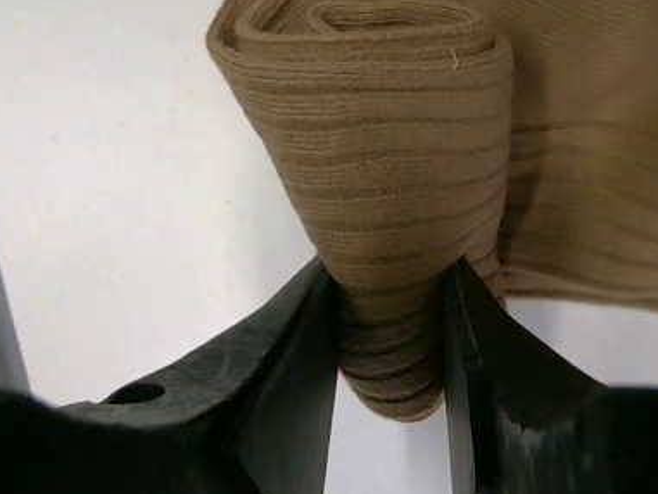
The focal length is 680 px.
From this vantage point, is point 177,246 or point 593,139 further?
point 177,246

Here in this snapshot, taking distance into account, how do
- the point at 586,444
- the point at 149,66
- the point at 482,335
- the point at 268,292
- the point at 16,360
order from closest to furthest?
the point at 586,444, the point at 482,335, the point at 149,66, the point at 268,292, the point at 16,360

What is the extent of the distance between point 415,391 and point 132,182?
9.6cm

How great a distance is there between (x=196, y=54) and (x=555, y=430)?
0.141 meters

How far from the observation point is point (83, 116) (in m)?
0.183

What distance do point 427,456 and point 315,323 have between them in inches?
4.16

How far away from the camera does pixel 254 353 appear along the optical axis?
0.094m

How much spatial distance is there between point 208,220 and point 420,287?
76mm

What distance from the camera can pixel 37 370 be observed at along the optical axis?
242 millimetres

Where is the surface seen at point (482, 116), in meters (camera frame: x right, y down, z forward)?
(0.028, -0.024, 0.120)

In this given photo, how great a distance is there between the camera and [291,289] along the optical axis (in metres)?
0.125

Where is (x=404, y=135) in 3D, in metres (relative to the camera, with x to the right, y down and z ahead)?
(0.013, -0.019, 0.117)

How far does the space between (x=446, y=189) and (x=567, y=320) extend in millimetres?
64

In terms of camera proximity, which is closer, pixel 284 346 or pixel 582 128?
pixel 284 346

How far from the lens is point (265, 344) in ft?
0.319

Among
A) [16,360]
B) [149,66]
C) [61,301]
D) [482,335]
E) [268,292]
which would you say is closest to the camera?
[482,335]

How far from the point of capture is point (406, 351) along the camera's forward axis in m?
0.138

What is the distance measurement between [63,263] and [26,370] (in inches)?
2.08

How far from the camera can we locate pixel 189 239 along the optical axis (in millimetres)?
192

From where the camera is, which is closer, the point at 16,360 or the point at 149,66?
the point at 149,66

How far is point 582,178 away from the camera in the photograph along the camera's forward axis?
0.140 metres

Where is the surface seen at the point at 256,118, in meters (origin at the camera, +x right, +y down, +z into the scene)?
(-0.013, -0.023, 0.123)

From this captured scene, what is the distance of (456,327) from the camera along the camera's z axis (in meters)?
0.104
